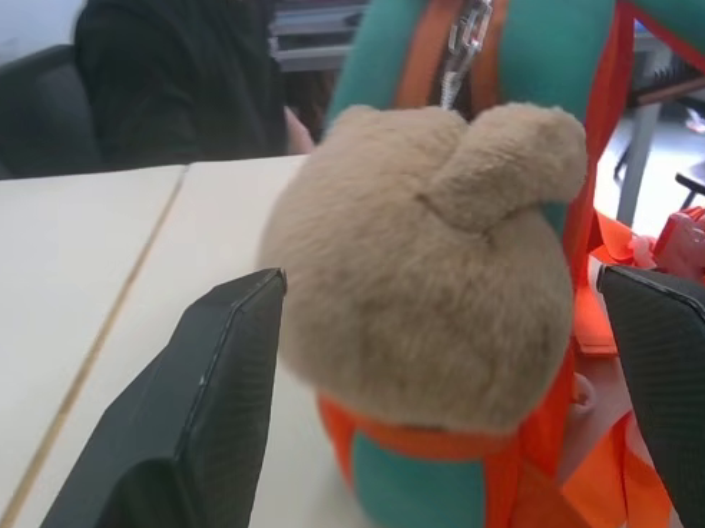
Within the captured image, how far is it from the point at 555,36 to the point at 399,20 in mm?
46

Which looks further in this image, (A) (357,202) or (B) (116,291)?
(B) (116,291)

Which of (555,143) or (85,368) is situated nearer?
(555,143)

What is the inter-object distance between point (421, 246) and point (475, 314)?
1.7 cm

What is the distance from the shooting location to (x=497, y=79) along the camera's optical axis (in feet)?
0.506

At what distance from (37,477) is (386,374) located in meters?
0.272

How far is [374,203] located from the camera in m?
0.118

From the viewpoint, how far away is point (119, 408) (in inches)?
2.57

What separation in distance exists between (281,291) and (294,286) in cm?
1.7

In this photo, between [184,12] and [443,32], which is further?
[184,12]

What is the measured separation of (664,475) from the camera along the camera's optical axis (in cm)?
8.0

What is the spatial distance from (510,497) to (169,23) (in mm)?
782

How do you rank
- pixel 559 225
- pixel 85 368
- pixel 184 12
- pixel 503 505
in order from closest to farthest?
pixel 559 225, pixel 503 505, pixel 85 368, pixel 184 12

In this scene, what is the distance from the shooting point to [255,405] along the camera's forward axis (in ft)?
0.273

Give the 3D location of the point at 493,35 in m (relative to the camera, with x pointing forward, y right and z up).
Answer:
(0.152, 0.039, 0.064)

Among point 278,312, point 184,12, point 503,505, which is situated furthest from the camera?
point 184,12

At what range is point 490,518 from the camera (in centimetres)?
20.0

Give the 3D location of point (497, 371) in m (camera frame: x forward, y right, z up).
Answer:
(0.113, 0.029, -0.022)

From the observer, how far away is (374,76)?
0.170 meters

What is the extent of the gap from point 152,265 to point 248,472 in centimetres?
40.0

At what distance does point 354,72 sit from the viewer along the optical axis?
6.94 inches

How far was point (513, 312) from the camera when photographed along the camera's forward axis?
11.2cm

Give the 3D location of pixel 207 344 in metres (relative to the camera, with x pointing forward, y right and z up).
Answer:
(0.073, -0.018, -0.010)
